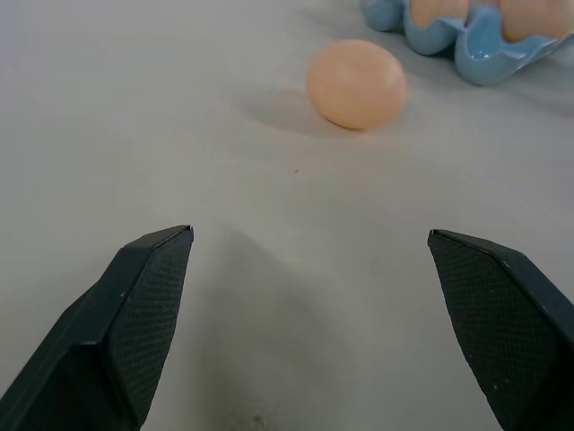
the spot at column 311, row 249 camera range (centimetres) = 12.5
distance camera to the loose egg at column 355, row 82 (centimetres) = 16.6
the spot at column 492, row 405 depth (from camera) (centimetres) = 6.9
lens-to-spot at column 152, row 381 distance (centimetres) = 7.2
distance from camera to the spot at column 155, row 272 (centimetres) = 7.4
